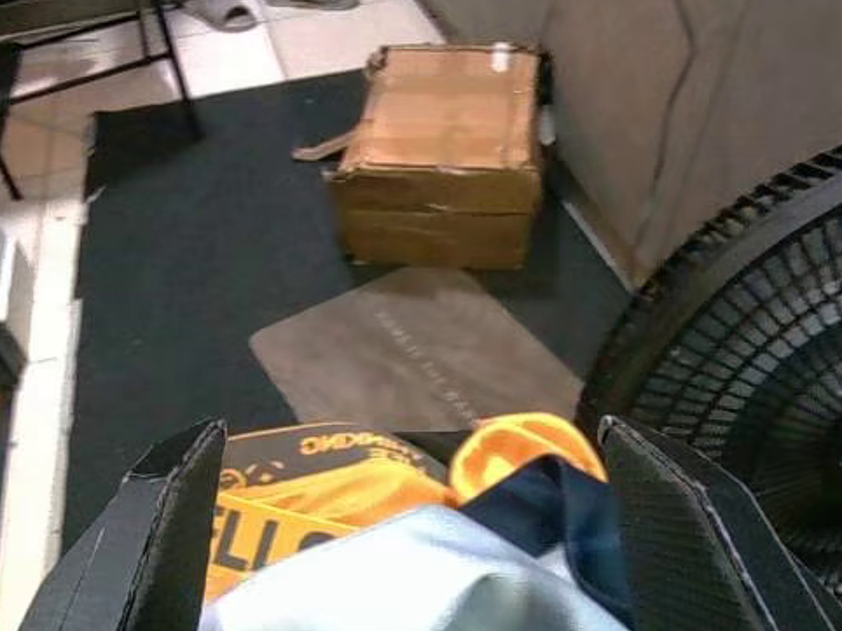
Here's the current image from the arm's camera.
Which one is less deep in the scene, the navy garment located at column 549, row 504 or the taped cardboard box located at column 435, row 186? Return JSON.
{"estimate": "navy garment"}
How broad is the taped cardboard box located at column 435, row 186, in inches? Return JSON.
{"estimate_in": 10.5}
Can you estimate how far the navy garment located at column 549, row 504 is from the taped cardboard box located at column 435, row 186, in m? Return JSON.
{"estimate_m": 0.816}
